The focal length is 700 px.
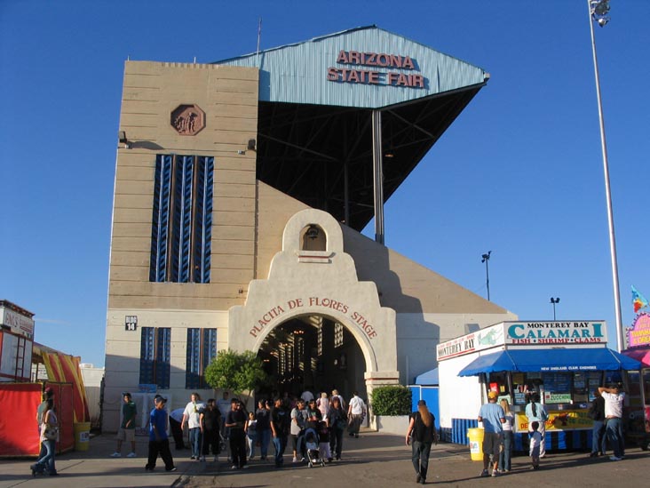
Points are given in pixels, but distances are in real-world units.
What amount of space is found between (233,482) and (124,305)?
611 inches

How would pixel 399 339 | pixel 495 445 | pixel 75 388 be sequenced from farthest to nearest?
pixel 399 339, pixel 75 388, pixel 495 445

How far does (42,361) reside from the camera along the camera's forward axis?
79.8 feet

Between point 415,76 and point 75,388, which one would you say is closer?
point 75,388

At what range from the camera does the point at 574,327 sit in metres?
18.6

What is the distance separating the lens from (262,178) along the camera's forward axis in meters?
45.2

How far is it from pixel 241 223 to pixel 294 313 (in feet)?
15.1

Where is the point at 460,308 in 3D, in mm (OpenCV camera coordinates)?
(5899, 2785, 30469)

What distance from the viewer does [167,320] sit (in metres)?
28.2

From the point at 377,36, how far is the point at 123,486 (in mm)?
25874

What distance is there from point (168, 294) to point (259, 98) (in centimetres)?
980

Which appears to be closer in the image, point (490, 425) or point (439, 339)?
point (490, 425)

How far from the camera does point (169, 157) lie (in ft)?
98.7

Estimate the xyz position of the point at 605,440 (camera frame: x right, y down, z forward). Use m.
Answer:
(6.92, 4.85, 17.28)

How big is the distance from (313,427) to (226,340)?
12.0m

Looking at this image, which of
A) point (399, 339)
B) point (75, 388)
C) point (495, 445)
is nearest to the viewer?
point (495, 445)

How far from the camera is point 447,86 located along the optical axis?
3369cm

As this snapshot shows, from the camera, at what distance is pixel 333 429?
18.0m

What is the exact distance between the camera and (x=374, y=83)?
32.9 meters

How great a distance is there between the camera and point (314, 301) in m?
28.0

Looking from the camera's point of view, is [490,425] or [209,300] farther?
[209,300]

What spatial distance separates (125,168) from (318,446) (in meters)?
17.2

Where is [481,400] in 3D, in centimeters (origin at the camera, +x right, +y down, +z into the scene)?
(429, 427, 1912)
